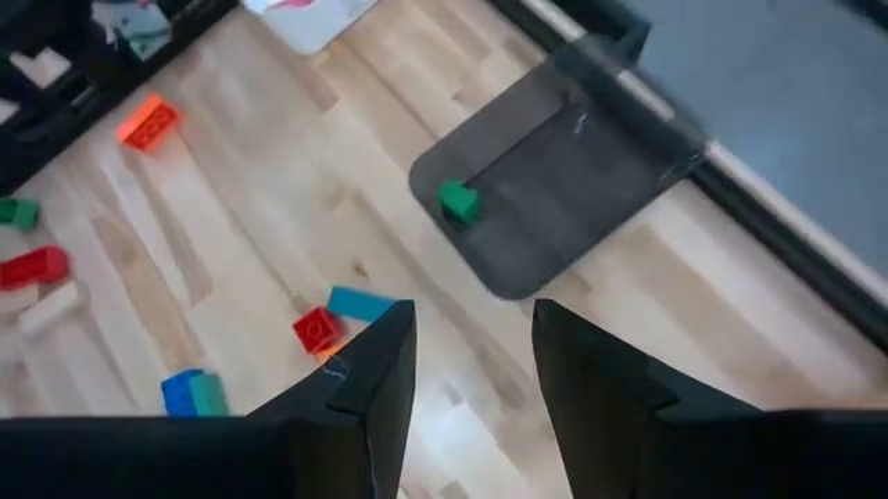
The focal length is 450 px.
Query: In a horizontally mirrored copy of this shot, the small green cube @ (458, 198) sits on which side of the red cube @ (319, 327), right or left?
Result: Left
Query: Would it be a mistake to describe the small green cube @ (458, 198) as being to the right of the red cube @ (319, 327) in this photo?
Result: No
